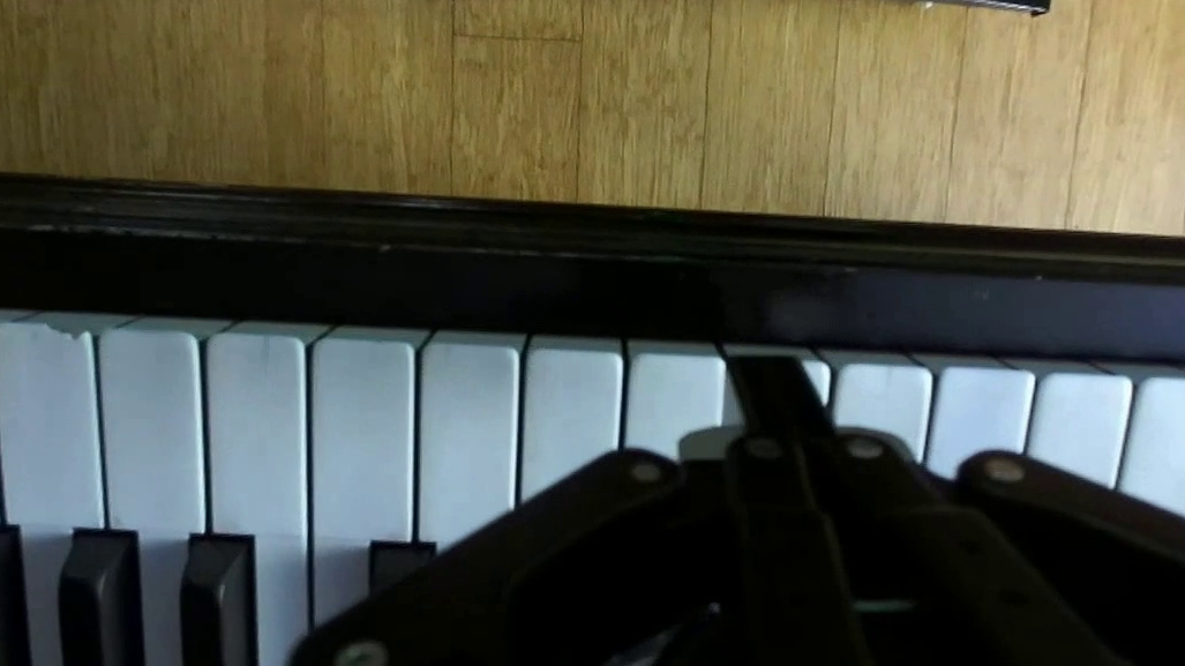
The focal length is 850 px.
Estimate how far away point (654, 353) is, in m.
0.193
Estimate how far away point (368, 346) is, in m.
0.189
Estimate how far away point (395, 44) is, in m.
0.876
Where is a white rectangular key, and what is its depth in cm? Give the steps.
Pixel: (253, 353)
Opposite edges: (211, 525), (307, 530)
Span in pixels = √((307 - 211)² + (530 - 525)²) = 96 px
Actual span ≈ 2.2 cm
Depth = focal length · actual span / span in pixels = 850 · 2.2 / 96 = 19.5 cm
